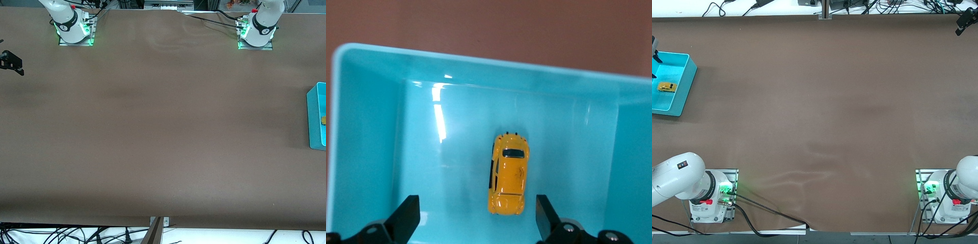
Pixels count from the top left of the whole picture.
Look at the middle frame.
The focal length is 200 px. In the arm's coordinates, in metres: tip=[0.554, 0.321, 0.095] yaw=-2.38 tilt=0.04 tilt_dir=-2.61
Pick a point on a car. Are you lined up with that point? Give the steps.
Car: pixel (508, 173)
Spot straight below the gripper: (480, 166)
Offset right in the picture ≈ 0.032 m
Offset up in the picture ≈ 0.003 m
Picture right, in the arm's axes = (cos(yaw), sin(yaw)) = (cos(-2.38), sin(-2.38)) = (-0.724, -0.690)
Picture up, in the arm's axes = (-sin(yaw), cos(yaw)) = (0.690, -0.724)
Move = offset right × picture right + offset up × picture up = 0.032 × (-0.724, -0.690) + 0.003 × (0.690, -0.724) = (-0.021, -0.024) m
Goal = tip + move = (0.554, 0.321) + (-0.021, -0.024) = (0.533, 0.297) m
Length of the move = √((-0.021)² + (-0.024)²) = 0.032 m
Lined up (within 0.02 m)? 0.032 ≥ 0.02, so no
